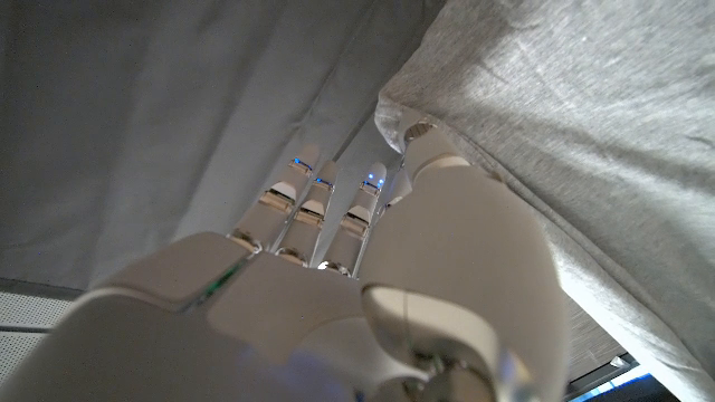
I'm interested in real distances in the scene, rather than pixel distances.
What is the Euclidean distance between the spot at (89,281) and the spot at (229,91)?
Approx. 43.6 cm
please estimate depth for the spot at (422,15)
Approx. 35.4 cm
Depth to the spot at (112,197), please.
Approx. 38.4 cm
Less than 15 cm between the lens and the spot at (78,181)?
No
depth from camera for the spot at (229,91)
Approx. 34.2 cm
What depth would a depth sensor at the camera report for the spot at (590,385)?
Approx. 123.6 cm
So how far away from us is the spot at (299,114) in this picture?
Approx. 38.6 cm
From this vantage point, how far off is the spot at (89,281)?
Approx. 45.7 cm
